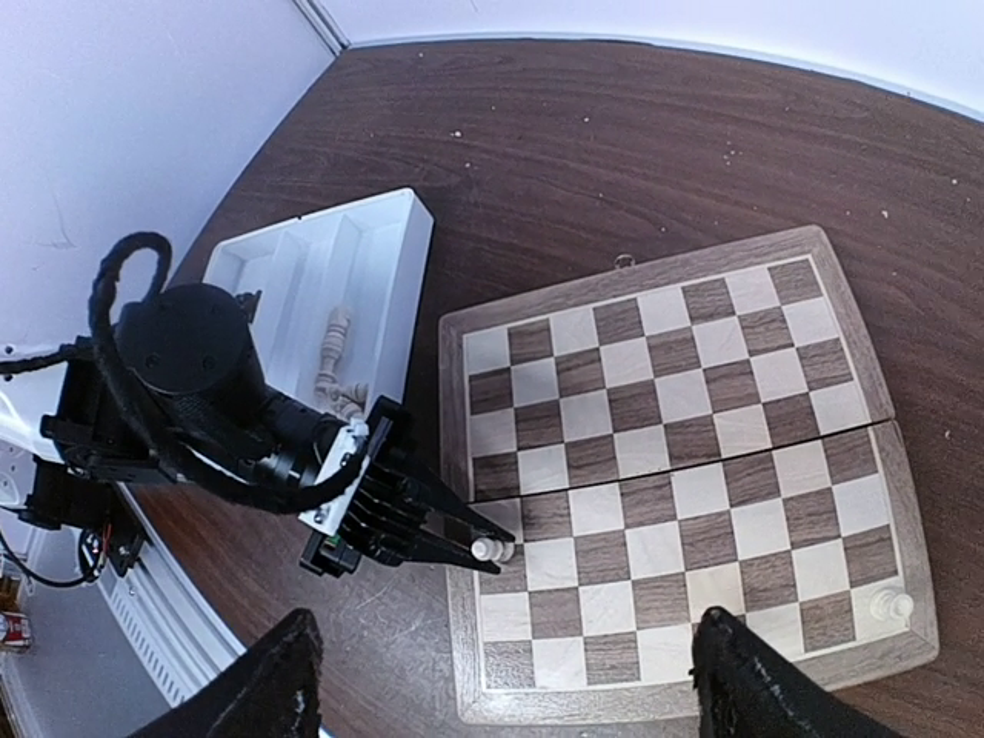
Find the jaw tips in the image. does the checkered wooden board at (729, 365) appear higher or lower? higher
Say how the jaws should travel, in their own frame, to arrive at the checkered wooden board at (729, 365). 137 mm right, 32 mm down, 210 mm forward
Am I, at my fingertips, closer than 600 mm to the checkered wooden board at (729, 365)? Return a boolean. true
